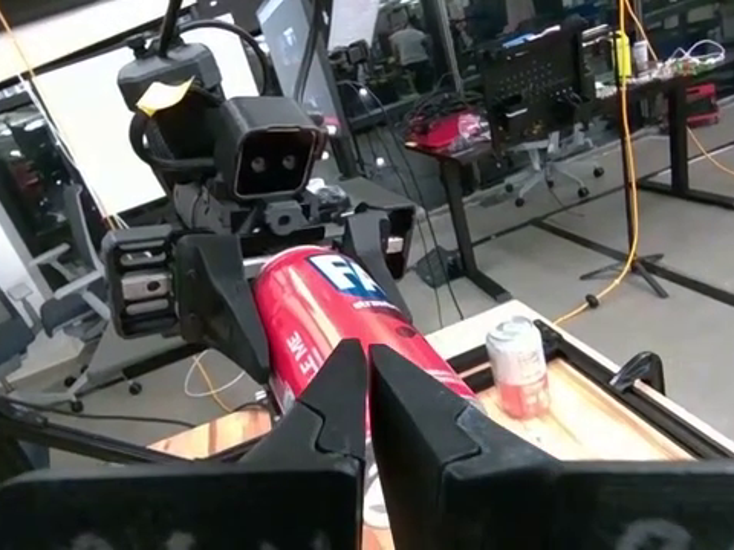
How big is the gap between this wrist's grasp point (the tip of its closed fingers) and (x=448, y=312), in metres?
2.518

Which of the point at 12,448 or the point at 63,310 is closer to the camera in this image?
the point at 12,448

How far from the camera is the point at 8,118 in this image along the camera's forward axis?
9.923ft

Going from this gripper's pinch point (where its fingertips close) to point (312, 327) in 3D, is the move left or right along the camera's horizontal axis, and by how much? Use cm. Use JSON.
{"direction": "left", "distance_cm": 2.4}

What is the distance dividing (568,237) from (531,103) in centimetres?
108.6

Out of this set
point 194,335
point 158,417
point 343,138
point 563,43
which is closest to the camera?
point 194,335

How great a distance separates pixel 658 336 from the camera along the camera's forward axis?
2038mm

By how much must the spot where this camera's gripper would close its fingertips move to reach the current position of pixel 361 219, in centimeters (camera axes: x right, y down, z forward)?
(-0.6, -5.0, 17.5)

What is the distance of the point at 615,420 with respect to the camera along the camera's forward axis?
24.02 inches

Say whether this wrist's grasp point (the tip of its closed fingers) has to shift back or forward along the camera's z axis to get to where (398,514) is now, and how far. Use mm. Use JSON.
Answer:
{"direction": "back", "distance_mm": 30}

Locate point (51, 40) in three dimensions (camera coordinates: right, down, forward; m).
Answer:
(-1.929, -1.433, 2.851)

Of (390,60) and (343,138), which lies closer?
(343,138)

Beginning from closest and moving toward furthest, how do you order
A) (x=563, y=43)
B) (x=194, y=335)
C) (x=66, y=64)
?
1. (x=194, y=335)
2. (x=563, y=43)
3. (x=66, y=64)

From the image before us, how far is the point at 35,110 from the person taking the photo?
119.58 inches

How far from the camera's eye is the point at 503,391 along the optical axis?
652 millimetres

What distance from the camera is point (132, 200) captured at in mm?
2979

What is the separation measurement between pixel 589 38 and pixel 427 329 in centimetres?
151.0

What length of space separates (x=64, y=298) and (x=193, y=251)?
2.825 meters

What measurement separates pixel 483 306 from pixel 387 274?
2.359m

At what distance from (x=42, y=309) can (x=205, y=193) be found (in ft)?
9.493

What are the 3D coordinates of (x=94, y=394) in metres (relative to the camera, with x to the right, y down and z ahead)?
(-1.619, 0.711, 2.802)

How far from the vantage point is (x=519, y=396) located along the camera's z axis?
2.105 ft

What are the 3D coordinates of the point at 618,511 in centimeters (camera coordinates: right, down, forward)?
(1.8, 1.7, 3.7)

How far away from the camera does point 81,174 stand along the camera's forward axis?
2.832 metres

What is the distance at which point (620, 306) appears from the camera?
2286 millimetres

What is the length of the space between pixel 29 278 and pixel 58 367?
59.4cm

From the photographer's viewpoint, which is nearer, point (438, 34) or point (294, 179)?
point (294, 179)
